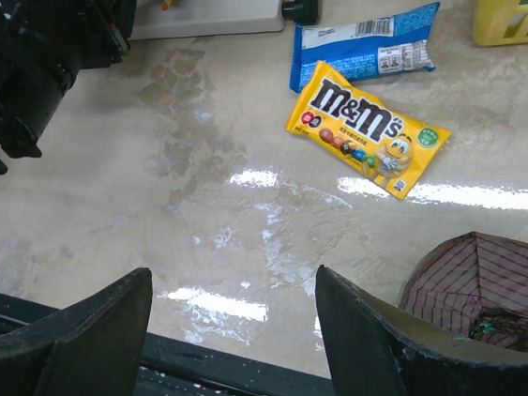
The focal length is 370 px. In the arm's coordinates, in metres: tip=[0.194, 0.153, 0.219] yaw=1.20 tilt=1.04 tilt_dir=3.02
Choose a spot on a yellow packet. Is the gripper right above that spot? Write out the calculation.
Yellow packet: pixel (391, 147)
Where the gripper would land: (321, 273)
Gap right in the picture ≈ 0.064 m
Gap up in the picture ≈ 0.104 m
Picture right, in the arm's axes = (cos(yaw), sin(yaw)) = (cos(1.20), sin(1.20)) = (0.362, 0.932)
Picture up, in the arm's axes = (-sin(yaw), cos(yaw)) = (-0.932, 0.362)
Move = gap right × picture right + gap up × picture up = 0.064 × (0.362, 0.932) + 0.104 × (-0.932, 0.362) = (-0.074, 0.097) m
Target = tip + move = (0.194, 0.153) + (-0.074, 0.097) = (0.120, 0.250) m
Length of the move = √((-0.074)² + 0.097²) = 0.122 m
Lined up (within 0.02 m)? 0.122 ≥ 0.02, so no
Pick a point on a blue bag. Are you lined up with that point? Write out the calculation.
Blue bag: pixel (384, 46)
Where the gripper would land: (321, 273)
Gap right in the picture ≈ 0.063 m
Gap up in the picture ≈ 0.184 m
Picture right, in the arm's axes = (cos(yaw), sin(yaw)) = (cos(1.20), sin(1.20)) = (0.362, 0.932)
Picture up, in the arm's axes = (-sin(yaw), cos(yaw)) = (-0.932, 0.362)
Move = gap right × picture right + gap up × picture up = 0.063 × (0.362, 0.932) + 0.184 × (-0.932, 0.362) = (-0.149, 0.125) m
Target = tip + move = (0.194, 0.153) + (-0.149, 0.125) = (0.045, 0.278) m
Length of the move = √((-0.149)² + 0.125²) = 0.194 m
Lined up (within 0.02 m)? 0.194 ≥ 0.02, so no
